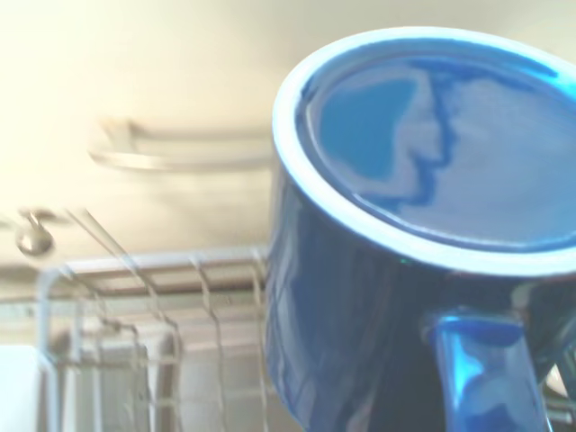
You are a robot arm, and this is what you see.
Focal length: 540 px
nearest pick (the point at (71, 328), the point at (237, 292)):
point at (71, 328)
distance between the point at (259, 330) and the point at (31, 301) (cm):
28.5
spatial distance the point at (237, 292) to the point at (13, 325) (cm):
27.4
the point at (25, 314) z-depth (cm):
65.7
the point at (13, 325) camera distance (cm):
65.0
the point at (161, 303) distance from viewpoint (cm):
68.7
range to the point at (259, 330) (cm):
72.2
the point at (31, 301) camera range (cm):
66.6
